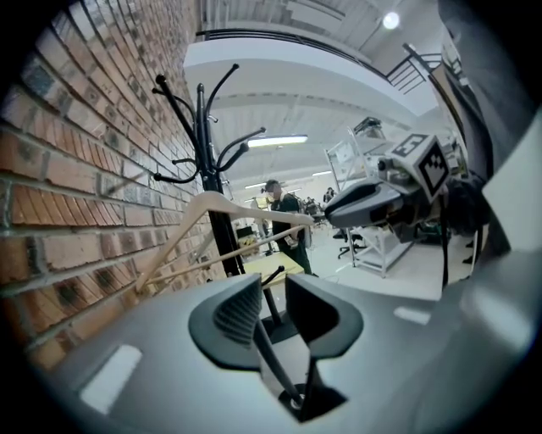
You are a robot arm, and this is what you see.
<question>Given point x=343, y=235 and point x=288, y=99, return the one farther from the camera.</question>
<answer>Point x=343, y=235.</answer>
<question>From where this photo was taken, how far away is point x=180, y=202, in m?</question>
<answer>0.54 m.</answer>
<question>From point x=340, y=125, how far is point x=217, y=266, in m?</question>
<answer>3.51 m.</answer>
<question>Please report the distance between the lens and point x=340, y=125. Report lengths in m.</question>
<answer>2.44 m.</answer>
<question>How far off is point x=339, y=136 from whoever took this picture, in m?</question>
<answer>2.94 m.</answer>
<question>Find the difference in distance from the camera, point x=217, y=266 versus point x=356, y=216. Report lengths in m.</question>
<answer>0.69 m.</answer>
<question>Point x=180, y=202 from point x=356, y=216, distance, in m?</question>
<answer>0.68 m.</answer>
